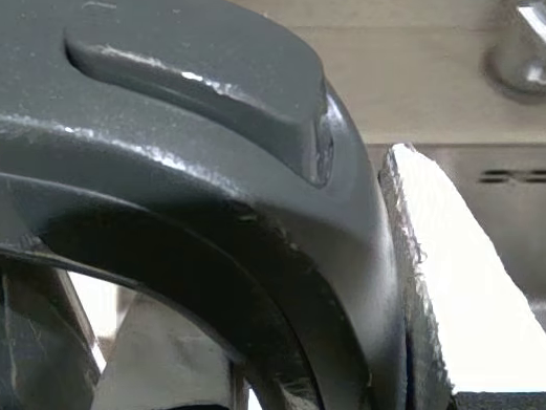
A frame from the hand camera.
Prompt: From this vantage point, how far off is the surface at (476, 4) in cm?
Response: 43.0

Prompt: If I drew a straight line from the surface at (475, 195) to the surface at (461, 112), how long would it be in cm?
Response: 6.0

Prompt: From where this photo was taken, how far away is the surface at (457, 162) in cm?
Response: 42.0

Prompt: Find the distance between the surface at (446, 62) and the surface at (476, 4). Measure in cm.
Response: 4.1

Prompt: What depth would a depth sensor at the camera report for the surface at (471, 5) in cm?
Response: 43.0

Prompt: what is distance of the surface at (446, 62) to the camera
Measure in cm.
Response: 42.9

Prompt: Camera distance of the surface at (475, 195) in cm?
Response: 44.7

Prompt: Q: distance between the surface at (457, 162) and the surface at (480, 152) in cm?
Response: 1.5

